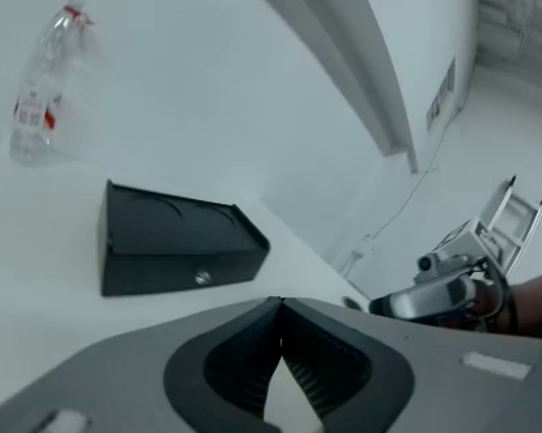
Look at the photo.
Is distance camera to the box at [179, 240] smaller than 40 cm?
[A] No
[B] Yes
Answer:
[B]
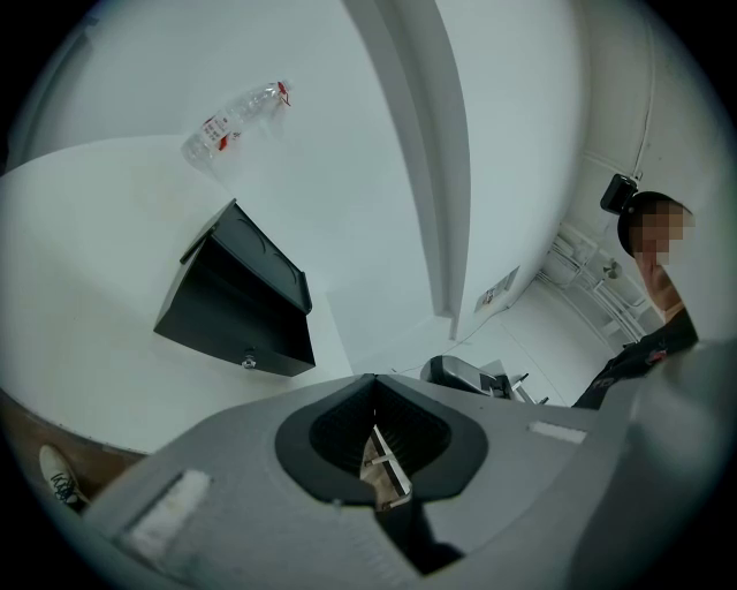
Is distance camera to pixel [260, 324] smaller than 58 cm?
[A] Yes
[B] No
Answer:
[A]
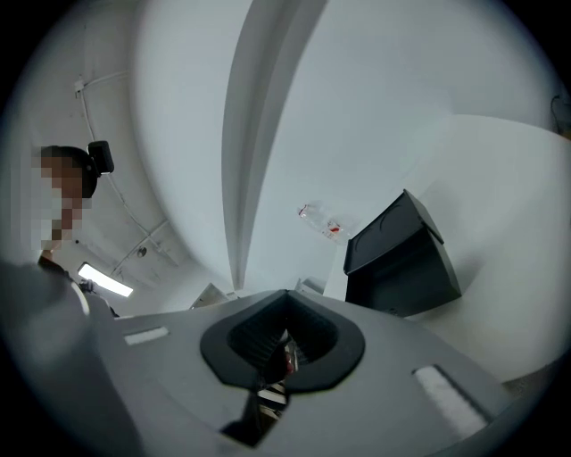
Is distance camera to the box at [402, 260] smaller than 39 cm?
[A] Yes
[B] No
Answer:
[A]
